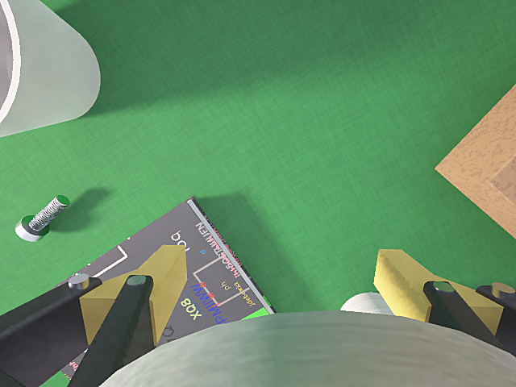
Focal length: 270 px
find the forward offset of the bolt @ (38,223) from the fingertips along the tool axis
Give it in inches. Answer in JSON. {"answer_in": 3.7}
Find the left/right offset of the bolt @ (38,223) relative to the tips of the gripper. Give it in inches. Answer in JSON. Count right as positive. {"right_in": -6.7}
